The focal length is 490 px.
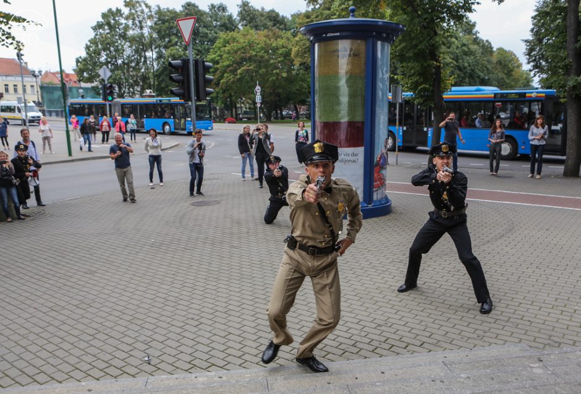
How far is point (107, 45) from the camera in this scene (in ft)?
217

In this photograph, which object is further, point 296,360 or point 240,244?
point 240,244

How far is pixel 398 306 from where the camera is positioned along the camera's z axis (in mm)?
5656

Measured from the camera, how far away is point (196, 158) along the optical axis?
44.2 ft

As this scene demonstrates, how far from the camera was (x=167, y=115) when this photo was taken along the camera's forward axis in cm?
3841

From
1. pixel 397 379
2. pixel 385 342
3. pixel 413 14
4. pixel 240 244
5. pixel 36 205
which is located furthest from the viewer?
pixel 413 14

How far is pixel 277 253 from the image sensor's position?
7.95 m

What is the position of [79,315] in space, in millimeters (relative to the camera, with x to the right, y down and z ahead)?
(-2400, 1349, 5625)

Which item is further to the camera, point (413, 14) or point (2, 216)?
point (413, 14)

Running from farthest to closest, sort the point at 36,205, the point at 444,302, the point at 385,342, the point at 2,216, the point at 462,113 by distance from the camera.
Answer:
the point at 462,113 → the point at 36,205 → the point at 2,216 → the point at 444,302 → the point at 385,342

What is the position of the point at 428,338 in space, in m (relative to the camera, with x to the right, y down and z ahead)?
(1.34, 1.38, 4.83)

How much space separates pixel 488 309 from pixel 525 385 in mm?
1882

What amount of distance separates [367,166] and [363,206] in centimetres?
83

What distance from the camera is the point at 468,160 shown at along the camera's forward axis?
21.2 metres

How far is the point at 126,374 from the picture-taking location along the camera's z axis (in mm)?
4270

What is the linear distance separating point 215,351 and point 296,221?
63.2 inches

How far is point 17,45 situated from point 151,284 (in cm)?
964

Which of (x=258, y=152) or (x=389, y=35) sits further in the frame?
(x=258, y=152)

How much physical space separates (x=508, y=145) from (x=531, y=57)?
2128 cm

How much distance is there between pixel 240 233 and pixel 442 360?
576 centimetres

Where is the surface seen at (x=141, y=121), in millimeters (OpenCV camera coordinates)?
(-12322, -6225, 40844)

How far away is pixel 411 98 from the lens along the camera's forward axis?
62.6 ft

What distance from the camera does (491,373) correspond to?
3.77 meters
